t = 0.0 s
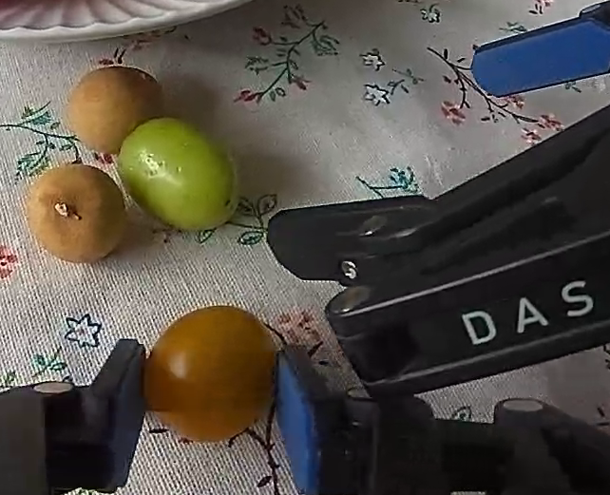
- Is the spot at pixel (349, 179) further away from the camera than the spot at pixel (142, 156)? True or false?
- True
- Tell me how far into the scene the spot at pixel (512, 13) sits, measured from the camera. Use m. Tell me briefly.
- 0.290 m from the camera.
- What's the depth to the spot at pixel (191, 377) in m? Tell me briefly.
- Looks like 0.138 m.
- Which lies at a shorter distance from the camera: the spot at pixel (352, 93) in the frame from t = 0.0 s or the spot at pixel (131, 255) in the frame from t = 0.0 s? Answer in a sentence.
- The spot at pixel (131, 255) in the frame from t = 0.0 s sits closer.
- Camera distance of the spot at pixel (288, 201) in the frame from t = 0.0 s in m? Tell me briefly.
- About 0.200 m.
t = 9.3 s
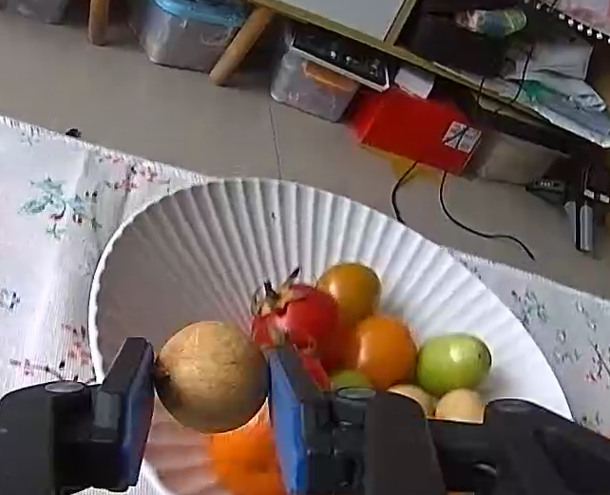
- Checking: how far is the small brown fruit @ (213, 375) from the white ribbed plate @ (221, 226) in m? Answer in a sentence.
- The distance is about 0.160 m.
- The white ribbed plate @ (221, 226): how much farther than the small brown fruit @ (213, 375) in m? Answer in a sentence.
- That's about 0.155 m.
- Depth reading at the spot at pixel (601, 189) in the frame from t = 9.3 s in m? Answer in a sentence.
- It's 1.345 m away.
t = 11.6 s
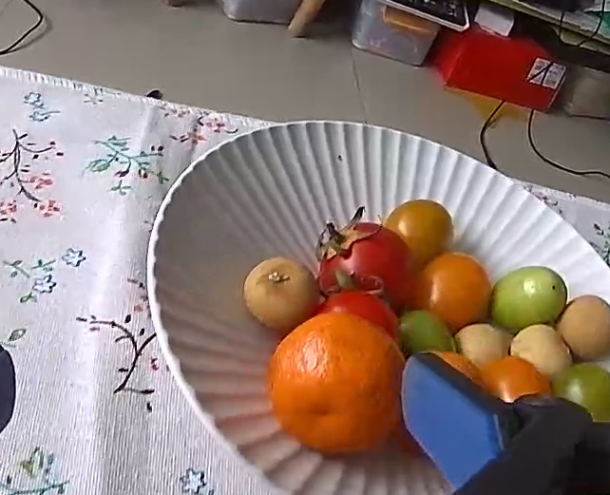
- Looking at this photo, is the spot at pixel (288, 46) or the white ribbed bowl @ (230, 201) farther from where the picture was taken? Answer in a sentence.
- The spot at pixel (288, 46) is the farther one.
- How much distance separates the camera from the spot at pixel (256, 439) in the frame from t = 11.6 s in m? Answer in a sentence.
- I'd say 0.193 m.
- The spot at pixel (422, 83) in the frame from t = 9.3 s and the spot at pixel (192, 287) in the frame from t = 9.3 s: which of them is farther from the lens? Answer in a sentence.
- The spot at pixel (422, 83) in the frame from t = 9.3 s is farther.
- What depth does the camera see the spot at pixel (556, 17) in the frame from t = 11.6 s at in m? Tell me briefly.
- Looks like 1.108 m.
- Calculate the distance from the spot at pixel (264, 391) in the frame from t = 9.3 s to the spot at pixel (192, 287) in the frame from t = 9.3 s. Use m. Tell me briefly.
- 0.132 m or so.
